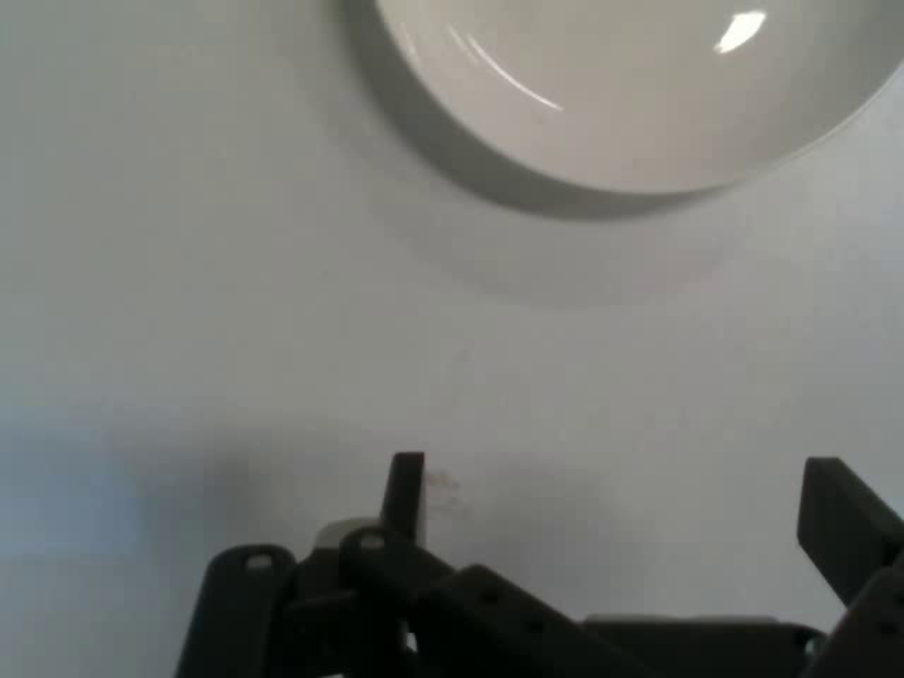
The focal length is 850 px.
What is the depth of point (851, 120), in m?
0.265
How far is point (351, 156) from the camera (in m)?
0.292
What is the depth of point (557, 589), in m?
0.300
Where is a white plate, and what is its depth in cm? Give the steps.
Location: (636, 99)
Endpoints: (432, 96), (873, 96)
Apparent span = 873 − 432 = 441 px
Real span ≈ 13.6 cm
Distance = focal length × real span / apparent span = 850 × 13.6 / 441 = 26.2 cm
